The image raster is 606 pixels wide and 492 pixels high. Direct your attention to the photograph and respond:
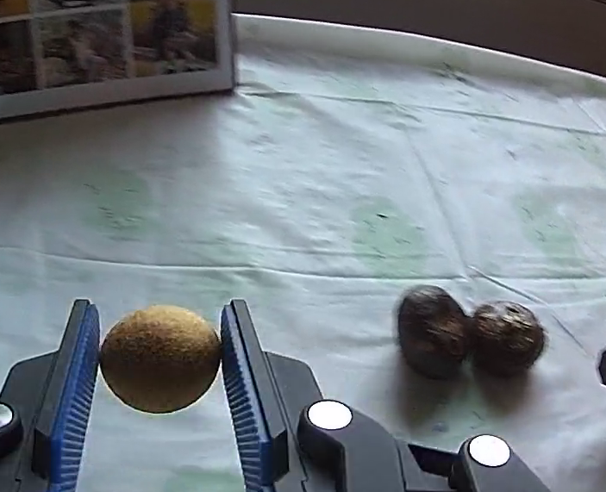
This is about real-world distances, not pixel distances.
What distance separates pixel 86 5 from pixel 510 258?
12.67 inches

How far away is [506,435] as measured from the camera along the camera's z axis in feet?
0.707

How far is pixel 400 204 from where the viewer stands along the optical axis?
32.3 cm

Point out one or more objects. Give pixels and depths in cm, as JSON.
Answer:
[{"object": "photo board", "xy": [35, 27], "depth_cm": 30.3}, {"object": "brown fruit", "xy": [159, 359], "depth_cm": 11.2}]

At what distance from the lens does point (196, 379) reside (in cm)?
11.6

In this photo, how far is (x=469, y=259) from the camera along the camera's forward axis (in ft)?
0.970

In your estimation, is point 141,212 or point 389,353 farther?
point 141,212

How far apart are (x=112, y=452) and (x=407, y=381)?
0.417 feet

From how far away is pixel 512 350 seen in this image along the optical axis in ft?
0.745

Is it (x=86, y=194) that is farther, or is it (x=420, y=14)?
(x=420, y=14)

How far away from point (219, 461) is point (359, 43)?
402mm

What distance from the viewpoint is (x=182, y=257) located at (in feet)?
0.847

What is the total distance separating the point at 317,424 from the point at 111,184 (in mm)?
247

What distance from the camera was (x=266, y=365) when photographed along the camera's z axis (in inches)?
3.84

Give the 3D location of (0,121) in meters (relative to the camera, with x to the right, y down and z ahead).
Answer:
(-0.208, -0.086, 0.317)

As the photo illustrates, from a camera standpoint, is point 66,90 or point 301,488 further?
point 66,90

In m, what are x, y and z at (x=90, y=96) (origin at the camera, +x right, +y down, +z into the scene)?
(-0.148, -0.106, 0.343)

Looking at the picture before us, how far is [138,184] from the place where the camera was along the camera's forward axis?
295mm
